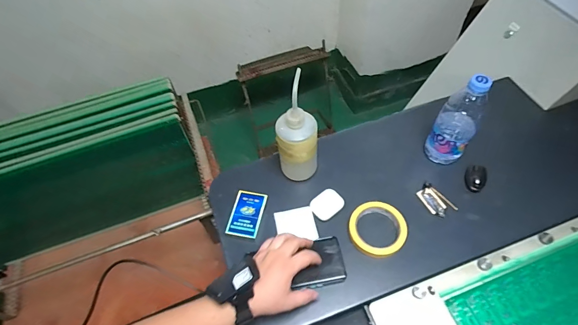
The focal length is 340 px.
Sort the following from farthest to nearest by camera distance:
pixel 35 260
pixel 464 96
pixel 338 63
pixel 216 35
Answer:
pixel 338 63 → pixel 216 35 → pixel 35 260 → pixel 464 96

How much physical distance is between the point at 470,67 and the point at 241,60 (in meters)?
1.049

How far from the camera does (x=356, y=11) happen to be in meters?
1.597

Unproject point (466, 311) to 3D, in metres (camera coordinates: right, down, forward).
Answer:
(0.273, 0.228, 0.518)

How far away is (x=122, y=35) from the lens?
45.62 inches

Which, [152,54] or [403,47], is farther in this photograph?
[403,47]

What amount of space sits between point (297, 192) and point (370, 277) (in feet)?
0.674

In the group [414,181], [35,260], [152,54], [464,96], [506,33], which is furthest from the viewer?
[152,54]

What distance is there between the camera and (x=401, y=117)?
772 millimetres

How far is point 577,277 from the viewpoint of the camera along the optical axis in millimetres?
537

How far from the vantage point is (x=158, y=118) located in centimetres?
81.7

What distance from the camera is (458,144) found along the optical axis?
629 millimetres

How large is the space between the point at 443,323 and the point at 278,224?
30.5 centimetres

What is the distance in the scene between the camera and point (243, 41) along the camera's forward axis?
155.3cm

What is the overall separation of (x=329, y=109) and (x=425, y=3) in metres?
0.634

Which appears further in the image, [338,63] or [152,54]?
[338,63]

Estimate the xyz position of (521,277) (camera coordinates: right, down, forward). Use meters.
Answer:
(0.371, 0.183, 0.539)

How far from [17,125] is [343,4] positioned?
134.8cm

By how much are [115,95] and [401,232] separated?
2.467 ft

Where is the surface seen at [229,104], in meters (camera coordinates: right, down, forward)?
(-0.326, -0.318, 1.840)

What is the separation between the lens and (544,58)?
0.747 m

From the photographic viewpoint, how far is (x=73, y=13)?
0.924m

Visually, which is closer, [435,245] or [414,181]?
[435,245]
